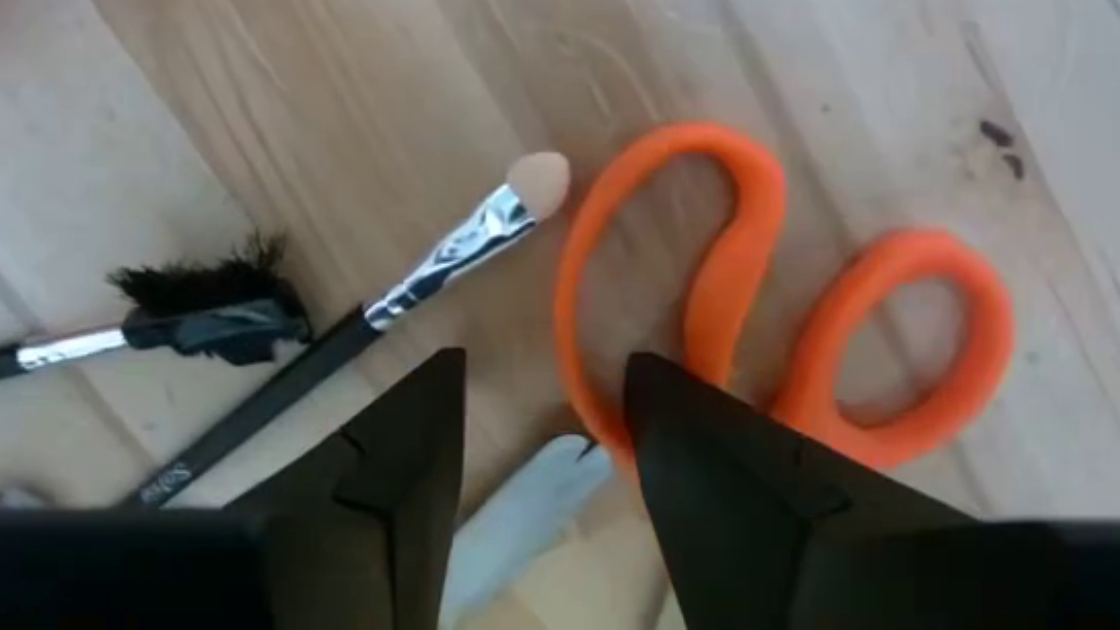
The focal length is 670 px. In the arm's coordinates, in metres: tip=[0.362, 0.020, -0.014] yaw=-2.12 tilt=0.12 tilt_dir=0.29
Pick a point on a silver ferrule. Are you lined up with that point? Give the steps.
Silver ferrule: at (501, 221)
Spot straight below the gripper: (553, 377)
Error right in the image ≈ -0.008 m
Error up in the image ≈ 0.027 m
Image right, in the arm's axes = (cos(yaw), sin(yaw)) = (cos(-2.12), sin(-2.12)) = (-0.522, -0.853)
Image up, in the arm's axes = (-sin(yaw), cos(yaw)) = (0.853, -0.522)
Move = error right * image right + error up * image up = -0.008 * (-0.522, -0.853) + 0.027 * (0.853, -0.522) = (0.027, -0.007) m
Target = tip + move = (0.362, 0.020) + (0.027, -0.007) = (0.389, 0.013) m
Length of the move = sqrt(0.027^2 + (-0.007)^2) = 0.028 m
Lined up (within 0.02 m)? 0.028 >= 0.02, so no
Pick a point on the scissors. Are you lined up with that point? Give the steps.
Scissors: at (913, 256)
Spot straight below the gripper: (553, 377)
Error right in the image ≈ 0.052 m
Error up in the image ≈ 0.022 m
Image right, in the arm's axes = (cos(yaw), sin(yaw)) = (cos(-2.12), sin(-2.12)) = (-0.522, -0.853)
Image up, in the arm's axes = (-sin(yaw), cos(yaw)) = (0.853, -0.522)
Move = error right * image right + error up * image up = 0.052 * (-0.522, -0.853) + 0.022 * (0.853, -0.522) = (-0.008, -0.056) m
Target = tip + move = (0.362, 0.020) + (-0.008, -0.056) = (0.354, -0.036) m
Length of the move = sqrt((-0.008)^2 + (-0.056)^2) = 0.057 m
Lined up (within 0.02 m)? 0.057 >= 0.02, so no
